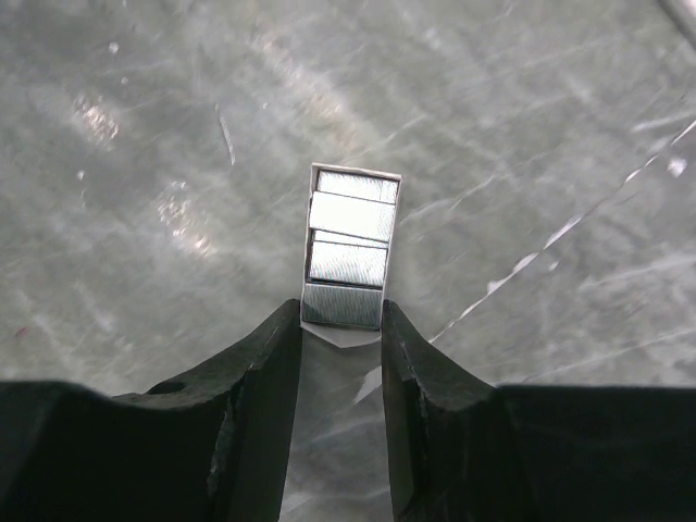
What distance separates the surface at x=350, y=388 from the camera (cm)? Somewhere near 15.9cm.
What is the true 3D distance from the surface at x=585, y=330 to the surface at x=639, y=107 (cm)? 8.7cm or so.
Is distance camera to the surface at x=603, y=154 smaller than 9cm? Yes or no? no
